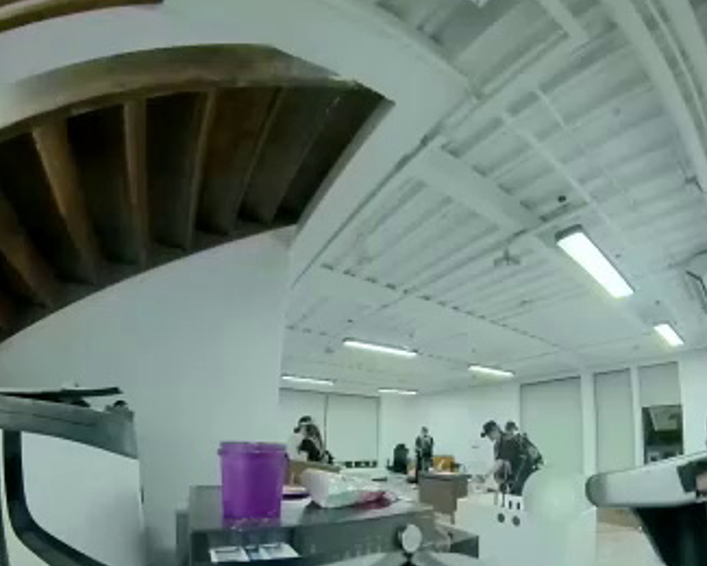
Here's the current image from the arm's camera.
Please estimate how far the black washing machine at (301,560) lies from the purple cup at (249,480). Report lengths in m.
roughly 0.26 m
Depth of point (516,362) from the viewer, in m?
roughly 4.75 m
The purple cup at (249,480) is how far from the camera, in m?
roughly 0.62 m
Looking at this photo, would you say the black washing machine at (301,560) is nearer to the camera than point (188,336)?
yes
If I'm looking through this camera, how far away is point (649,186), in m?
roughly 1.69 m
